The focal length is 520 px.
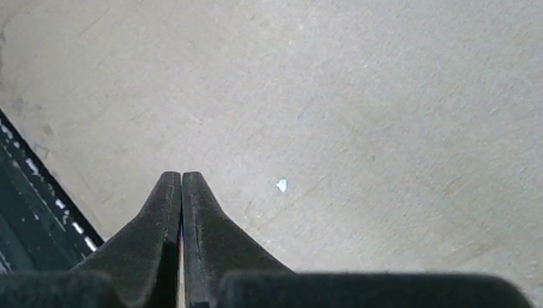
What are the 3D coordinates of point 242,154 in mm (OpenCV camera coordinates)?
(-15, 0, 266)

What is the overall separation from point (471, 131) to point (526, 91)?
0.082 ft

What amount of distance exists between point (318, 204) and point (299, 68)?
0.066 meters

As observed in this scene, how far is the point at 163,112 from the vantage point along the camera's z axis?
0.938 ft

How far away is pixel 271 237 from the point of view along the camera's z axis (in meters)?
0.256

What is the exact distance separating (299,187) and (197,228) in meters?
0.158

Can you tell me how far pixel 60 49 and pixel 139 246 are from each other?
272 millimetres

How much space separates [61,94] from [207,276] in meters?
0.278

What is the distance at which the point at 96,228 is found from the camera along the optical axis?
0.297 m

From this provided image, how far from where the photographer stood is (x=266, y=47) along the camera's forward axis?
26.5 centimetres

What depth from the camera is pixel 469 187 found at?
227 millimetres

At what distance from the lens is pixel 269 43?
0.265 meters

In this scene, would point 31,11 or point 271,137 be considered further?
point 31,11

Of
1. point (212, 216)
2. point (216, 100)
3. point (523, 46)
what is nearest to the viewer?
point (212, 216)

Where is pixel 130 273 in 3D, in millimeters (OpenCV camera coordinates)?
(-21, 18, 76)

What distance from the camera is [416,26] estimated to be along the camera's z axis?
23.9 centimetres

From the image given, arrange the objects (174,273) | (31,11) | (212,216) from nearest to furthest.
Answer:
(174,273), (212,216), (31,11)

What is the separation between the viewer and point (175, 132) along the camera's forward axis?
28.2 centimetres

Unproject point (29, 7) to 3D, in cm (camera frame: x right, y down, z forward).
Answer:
(-16.7, -10.1, 33.5)

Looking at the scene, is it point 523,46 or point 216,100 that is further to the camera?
point 216,100

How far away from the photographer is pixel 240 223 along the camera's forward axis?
0.864ft

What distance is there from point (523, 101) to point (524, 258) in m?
0.061

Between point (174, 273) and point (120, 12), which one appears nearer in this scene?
point (174, 273)
